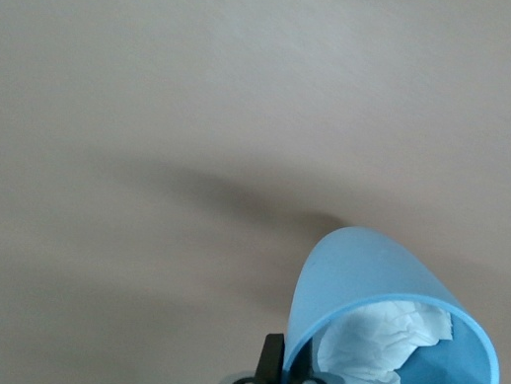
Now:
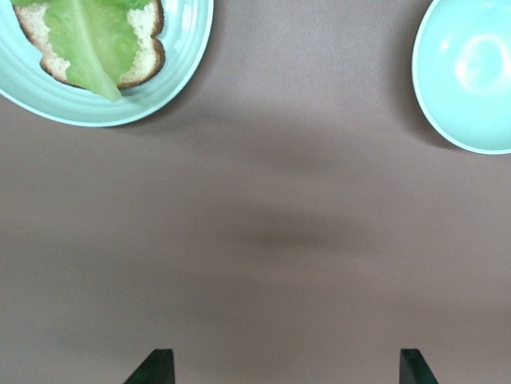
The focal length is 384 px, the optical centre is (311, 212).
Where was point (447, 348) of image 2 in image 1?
[248, 264]
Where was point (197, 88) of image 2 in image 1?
out of view
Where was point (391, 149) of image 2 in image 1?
out of view
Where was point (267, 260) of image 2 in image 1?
out of view
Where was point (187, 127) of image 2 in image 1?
out of view
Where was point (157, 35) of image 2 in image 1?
out of view
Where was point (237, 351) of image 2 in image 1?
out of view
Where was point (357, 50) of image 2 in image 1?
out of view
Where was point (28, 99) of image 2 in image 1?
out of view
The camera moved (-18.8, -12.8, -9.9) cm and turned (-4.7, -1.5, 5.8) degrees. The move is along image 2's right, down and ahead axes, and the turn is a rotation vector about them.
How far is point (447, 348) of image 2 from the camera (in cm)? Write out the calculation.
In image 1: (248, 264)
Lens distortion: small
With the camera's turn undone = (248, 264) rotated by (4.7, 1.5, -5.8) degrees = (263, 238)
Disparity in x = 263 - 447 = -184 px
Pixels from centre = 263 - 311 = -48 px
Depth = (focal length * move right - pixels from centre * move ahead) / disparity = (384 * (-18.8) - (-48) * (-9.9)) / (-184) = (-7219.2 - 475.2) / (-184) = -7694.4 / (-184) = 41.8 cm
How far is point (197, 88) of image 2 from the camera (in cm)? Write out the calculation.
In image 1: out of view, so can't triangulate
Estimated depth ≈ 31.5 cm
